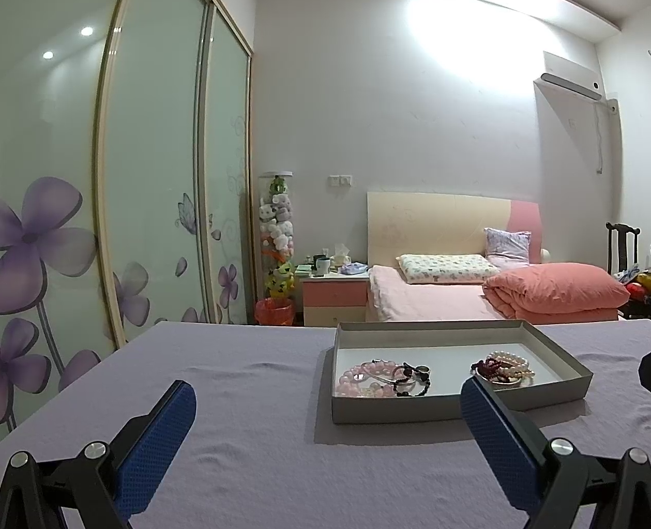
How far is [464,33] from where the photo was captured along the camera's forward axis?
2031mm

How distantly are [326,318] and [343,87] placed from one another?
1.759 metres

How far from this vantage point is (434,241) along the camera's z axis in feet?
7.521

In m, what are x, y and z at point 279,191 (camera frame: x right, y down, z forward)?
(-0.324, -0.518, 2.209)

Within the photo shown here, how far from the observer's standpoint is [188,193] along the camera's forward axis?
56.56 inches

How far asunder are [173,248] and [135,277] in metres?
0.319

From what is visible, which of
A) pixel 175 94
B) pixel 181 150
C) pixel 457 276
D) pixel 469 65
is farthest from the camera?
pixel 469 65

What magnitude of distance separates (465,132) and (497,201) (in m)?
0.603

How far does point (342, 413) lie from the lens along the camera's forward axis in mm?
293

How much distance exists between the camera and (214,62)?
5.004 feet

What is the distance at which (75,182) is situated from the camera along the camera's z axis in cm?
64.4

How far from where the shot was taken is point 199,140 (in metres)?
1.474

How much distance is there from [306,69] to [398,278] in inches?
69.62

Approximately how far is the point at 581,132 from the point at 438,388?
10.526 feet

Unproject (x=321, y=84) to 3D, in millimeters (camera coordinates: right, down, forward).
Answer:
(-35, -1410, 2214)

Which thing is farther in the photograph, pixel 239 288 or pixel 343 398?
pixel 239 288

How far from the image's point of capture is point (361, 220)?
2.374m

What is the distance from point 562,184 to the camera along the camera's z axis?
220.0 centimetres

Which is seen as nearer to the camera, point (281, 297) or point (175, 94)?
point (175, 94)

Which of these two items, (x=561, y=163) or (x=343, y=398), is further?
(x=561, y=163)

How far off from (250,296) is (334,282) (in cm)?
70.1

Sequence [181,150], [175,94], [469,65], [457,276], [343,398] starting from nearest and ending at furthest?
[343,398] → [175,94] → [181,150] → [457,276] → [469,65]

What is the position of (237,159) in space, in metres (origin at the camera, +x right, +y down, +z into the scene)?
(-0.611, -0.740, 2.082)
